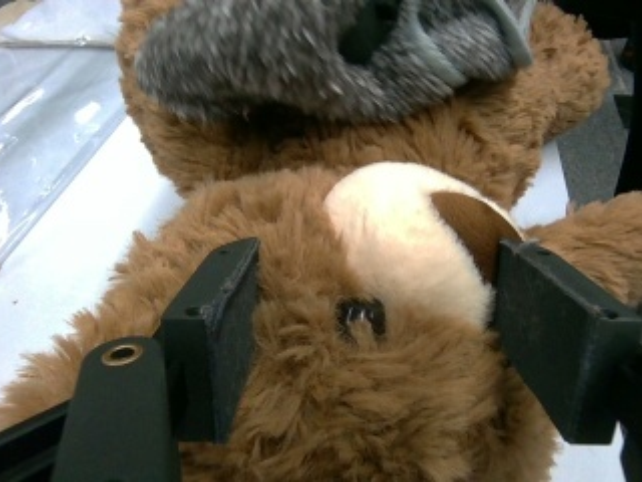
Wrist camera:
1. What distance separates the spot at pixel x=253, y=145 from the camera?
15.8 centimetres.
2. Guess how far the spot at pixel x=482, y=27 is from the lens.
13.2 centimetres.
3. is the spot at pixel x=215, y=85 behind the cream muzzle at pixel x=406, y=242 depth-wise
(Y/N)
Y.
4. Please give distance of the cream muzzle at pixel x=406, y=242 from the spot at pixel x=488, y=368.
3.2 centimetres.
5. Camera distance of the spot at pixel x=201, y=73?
11.7 centimetres.
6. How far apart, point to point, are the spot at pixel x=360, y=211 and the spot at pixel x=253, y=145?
5.8 centimetres.
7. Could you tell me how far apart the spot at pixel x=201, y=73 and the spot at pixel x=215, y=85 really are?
0.5 centimetres.
